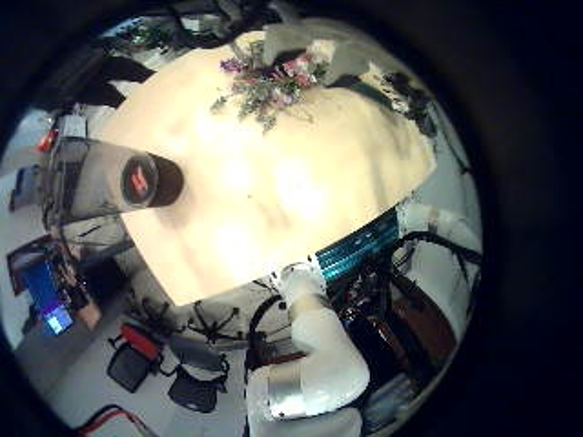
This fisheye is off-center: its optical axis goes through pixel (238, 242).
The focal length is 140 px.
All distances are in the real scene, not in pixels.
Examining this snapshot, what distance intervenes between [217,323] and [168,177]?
1538mm

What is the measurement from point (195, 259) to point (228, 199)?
6.95 inches

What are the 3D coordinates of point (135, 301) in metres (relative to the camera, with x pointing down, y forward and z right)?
(0.825, 1.524, -1.421)

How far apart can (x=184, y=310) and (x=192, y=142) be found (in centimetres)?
159.3

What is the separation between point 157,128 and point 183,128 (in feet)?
0.284

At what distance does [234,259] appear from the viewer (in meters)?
0.332

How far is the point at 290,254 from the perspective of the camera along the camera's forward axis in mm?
306

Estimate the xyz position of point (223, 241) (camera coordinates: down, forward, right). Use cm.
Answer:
(-0.3, 32.3, -3.5)

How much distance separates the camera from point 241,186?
0.921 feet

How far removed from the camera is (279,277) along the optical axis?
36.4cm

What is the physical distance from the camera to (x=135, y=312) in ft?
5.101

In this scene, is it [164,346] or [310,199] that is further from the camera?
[164,346]

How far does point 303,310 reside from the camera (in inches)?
8.73

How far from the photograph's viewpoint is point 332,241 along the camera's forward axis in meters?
0.280

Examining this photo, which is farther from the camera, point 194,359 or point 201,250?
point 194,359

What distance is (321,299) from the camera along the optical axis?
0.232m

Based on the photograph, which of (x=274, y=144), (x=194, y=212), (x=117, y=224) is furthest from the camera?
(x=117, y=224)

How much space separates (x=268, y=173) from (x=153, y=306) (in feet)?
6.326

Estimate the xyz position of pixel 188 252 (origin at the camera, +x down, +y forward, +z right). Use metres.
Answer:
(0.026, 0.346, -0.129)

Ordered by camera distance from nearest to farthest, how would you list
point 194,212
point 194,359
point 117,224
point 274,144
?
1. point 274,144
2. point 194,212
3. point 194,359
4. point 117,224

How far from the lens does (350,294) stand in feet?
1.262

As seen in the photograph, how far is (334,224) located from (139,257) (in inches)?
65.92
